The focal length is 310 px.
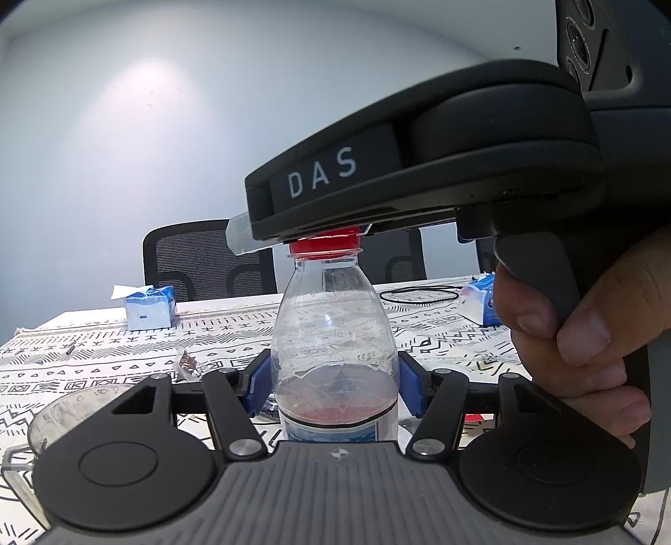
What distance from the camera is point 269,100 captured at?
4.812 feet

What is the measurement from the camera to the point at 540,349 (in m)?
0.085

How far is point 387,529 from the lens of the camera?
0.040 metres

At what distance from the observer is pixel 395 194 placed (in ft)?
0.183

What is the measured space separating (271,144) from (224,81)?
460 millimetres

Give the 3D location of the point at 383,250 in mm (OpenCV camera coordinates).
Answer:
(192, -139, 1302)

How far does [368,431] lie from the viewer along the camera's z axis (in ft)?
0.386

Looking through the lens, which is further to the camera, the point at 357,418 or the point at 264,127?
the point at 264,127

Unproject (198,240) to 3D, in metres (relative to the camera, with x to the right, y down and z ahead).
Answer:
(-0.474, -0.149, 0.992)

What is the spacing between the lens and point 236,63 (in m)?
1.324

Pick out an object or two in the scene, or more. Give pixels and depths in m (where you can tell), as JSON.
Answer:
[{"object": "clear plastic bottle", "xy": [333, 335]}, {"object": "clear measuring cup", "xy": [54, 423]}, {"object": "red cap", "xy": [325, 244], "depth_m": 0.125}]

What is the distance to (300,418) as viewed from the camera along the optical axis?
119 millimetres

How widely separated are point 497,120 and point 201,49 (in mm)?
1866

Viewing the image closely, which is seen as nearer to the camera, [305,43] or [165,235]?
[165,235]

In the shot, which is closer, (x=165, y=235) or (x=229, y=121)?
(x=165, y=235)

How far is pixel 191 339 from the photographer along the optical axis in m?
0.484

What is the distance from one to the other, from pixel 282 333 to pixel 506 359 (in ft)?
1.138

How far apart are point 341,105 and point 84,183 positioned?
1.490m
